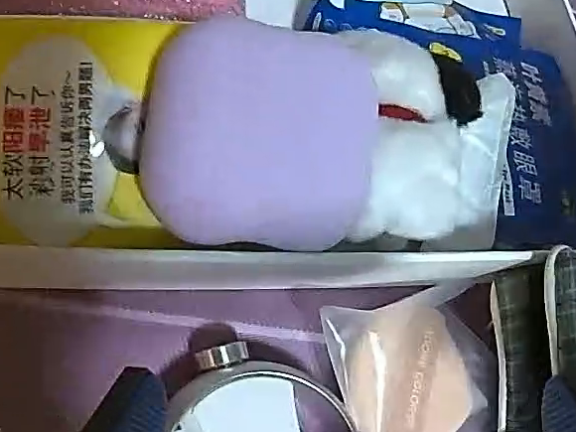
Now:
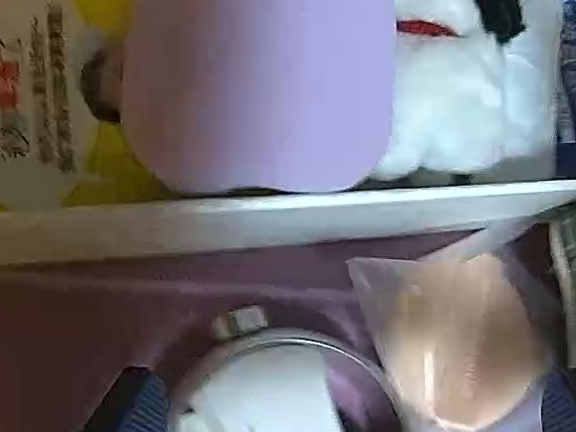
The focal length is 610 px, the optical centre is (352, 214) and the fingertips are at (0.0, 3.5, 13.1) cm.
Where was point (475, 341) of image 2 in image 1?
[418, 382]
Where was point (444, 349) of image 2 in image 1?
[392, 387]
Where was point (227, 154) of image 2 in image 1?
[231, 214]
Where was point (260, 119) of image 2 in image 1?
[261, 186]
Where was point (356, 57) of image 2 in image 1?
[341, 136]
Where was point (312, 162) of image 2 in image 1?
[299, 225]
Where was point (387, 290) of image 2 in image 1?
[349, 334]
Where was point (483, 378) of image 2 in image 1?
[423, 414]
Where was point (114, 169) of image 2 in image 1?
[128, 215]
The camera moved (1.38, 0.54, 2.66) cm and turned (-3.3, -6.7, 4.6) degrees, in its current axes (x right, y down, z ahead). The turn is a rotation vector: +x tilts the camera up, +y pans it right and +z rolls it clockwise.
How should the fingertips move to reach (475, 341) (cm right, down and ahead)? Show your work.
In image 1: (418, 382)
Lens distortion: small
Without the rotation = (418, 382) rotated by (3.3, 6.7, -4.6) degrees = (502, 339)
Parallax in x = 502 − 475 = 27 px
Pixels from centre = 502 − 352 = 150 px
Depth = (focal length × move right − pixels from centre × move ahead) ÷ parallax = (610 × 1.38 − 150 × 2.66) ÷ 27 = (841.8 − 399) ÷ 27 = 442.8 ÷ 27 = 16.4 cm
Right of the camera = (x − centre x) × depth ÷ focal length = (475 − 352) × 16.4 ÷ 610 = 3.3 cm
Down from the camera = (y − centre y) × depth ÷ focal length = (341 − 214) × 16.4 ÷ 610 = 3.4 cm
From the fingertips = (right, down, depth) − fingertips = (3.3, 3.4, 16.4) − (0.0, 3.5, 13.1) = (3.3, -0.1, 3.3) cm
Between the fingers? no
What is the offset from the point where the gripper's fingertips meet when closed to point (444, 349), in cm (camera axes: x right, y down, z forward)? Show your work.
In image 1: (392, 387)
Lens distortion: small
Without the rotation = (392, 387) rotated by (3.3, 6.7, -4.6) degrees = (476, 345)
Parallax in x = 476 − 444 = 32 px
Pixels from centre = 476 − 352 = 124 px
Depth = (focal length × move right − pixels from centre × move ahead) ÷ parallax = (610 × 1.38 − 124 × 2.66) ÷ 32 = (841.8 − 329.84) ÷ 32 = 511.96 ÷ 32 = 16.0 cm
Right of the camera = (x − centre x) × depth ÷ focal length = (444 − 352) × 16.0 ÷ 610 = 2.4 cm
Down from the camera = (y − centre y) × depth ÷ focal length = (349 − 214) × 16.0 ÷ 610 = 3.5 cm
From the fingertips = (right, down, depth) − fingertips = (2.4, 3.5, 16.0) − (0.0, 3.5, 13.1) = (2.4, 0.0, 2.9) cm
Between the fingers? no
